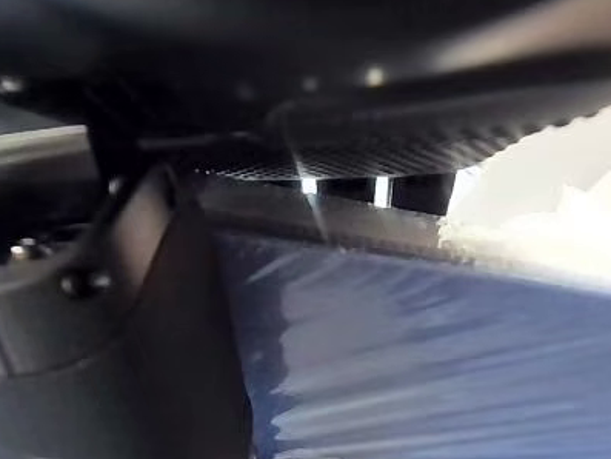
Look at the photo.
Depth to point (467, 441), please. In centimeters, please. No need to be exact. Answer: 11
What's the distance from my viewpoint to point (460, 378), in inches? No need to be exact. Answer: 4
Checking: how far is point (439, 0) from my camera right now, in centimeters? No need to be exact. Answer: 4
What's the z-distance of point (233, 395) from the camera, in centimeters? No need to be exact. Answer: 8
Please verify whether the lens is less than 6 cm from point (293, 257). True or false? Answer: False.
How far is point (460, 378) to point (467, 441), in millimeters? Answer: 22
